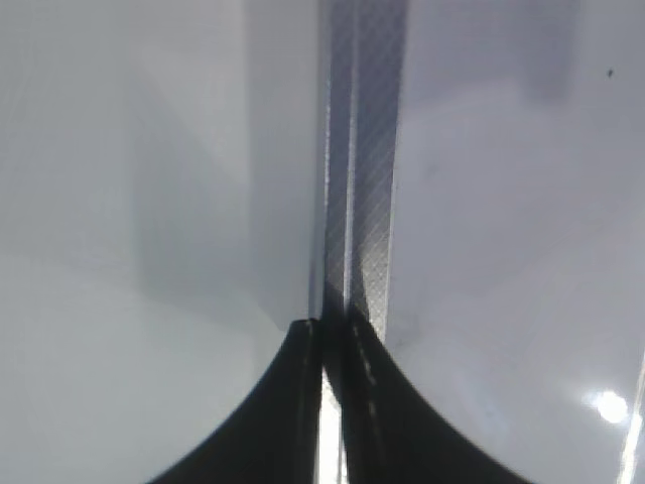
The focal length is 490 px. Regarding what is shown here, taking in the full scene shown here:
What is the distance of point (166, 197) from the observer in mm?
121

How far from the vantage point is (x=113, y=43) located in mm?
110

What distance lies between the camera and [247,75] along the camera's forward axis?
0.12m

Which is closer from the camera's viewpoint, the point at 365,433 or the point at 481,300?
the point at 365,433

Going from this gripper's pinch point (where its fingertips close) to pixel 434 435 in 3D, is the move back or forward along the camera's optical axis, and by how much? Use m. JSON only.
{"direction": "back", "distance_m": 0.049}

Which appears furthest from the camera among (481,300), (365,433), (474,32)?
(481,300)

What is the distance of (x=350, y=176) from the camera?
11.6 centimetres

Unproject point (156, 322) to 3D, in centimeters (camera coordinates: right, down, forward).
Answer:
(-4.3, 2.5, 12.9)

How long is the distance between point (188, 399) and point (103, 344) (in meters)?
0.03

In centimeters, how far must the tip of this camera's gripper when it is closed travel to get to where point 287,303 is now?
2.0

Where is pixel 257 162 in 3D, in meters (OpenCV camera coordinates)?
(-0.016, -0.015, 0.121)

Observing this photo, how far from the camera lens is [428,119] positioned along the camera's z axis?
0.12 meters

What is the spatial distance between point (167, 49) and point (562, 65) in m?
0.10

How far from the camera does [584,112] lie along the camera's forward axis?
5.04 inches

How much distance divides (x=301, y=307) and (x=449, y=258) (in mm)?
42

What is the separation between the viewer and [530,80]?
0.405 ft

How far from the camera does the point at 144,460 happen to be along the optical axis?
0.14 metres

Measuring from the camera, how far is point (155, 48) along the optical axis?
111mm

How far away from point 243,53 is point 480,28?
0.184ft

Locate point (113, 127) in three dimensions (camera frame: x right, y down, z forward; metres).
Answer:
(-0.048, -0.022, 0.115)

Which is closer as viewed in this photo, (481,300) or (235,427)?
(235,427)

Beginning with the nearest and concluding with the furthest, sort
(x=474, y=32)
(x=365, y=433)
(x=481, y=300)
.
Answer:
(x=365, y=433), (x=474, y=32), (x=481, y=300)

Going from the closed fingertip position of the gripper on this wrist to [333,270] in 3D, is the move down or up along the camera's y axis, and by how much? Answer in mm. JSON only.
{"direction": "up", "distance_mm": 20}

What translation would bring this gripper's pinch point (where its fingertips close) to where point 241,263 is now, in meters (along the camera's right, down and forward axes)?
(-0.023, -0.022, 0.008)

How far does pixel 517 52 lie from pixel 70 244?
0.12 metres

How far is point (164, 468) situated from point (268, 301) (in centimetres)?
5.8

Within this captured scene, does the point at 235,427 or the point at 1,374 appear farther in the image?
the point at 1,374
